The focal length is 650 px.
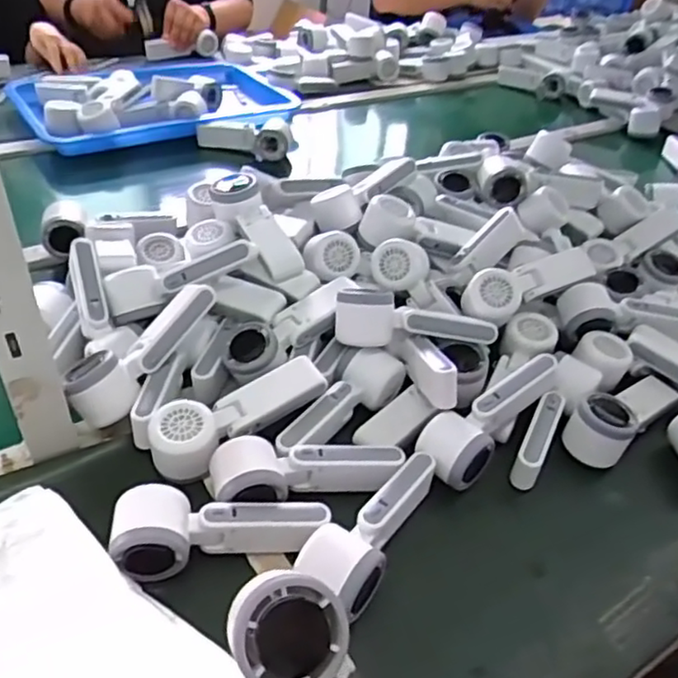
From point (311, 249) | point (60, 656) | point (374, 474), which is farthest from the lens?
point (311, 249)

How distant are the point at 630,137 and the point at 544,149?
1.362 feet

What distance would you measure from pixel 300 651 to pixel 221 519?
20.0 cm

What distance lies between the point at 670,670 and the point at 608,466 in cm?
83.0

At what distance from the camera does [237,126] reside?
1.132 m

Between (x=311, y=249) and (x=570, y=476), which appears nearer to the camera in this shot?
(x=570, y=476)

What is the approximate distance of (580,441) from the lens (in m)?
0.642

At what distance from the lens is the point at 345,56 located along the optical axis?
4.799 ft

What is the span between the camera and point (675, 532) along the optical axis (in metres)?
0.604

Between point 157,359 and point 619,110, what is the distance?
1131 mm

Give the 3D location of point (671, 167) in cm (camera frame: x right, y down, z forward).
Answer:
(59.9, -31.0, 116.2)

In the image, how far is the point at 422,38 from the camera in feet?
5.399

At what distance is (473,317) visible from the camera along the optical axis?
708 mm

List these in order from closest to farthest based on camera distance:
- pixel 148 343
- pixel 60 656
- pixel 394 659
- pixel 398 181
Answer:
pixel 60 656 → pixel 394 659 → pixel 148 343 → pixel 398 181

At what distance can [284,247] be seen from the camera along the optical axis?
71.9 cm

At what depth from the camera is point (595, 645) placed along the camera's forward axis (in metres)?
0.509

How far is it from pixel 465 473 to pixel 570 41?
4.395ft

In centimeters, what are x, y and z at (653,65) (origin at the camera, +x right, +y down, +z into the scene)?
(66.9, -58.1, 137.2)

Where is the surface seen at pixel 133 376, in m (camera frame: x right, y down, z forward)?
(-0.194, 0.035, 0.623)

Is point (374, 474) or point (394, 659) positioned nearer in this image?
point (394, 659)

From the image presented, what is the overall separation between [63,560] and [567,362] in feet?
1.626

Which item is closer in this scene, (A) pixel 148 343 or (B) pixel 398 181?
(A) pixel 148 343

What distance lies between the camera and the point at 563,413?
664 mm
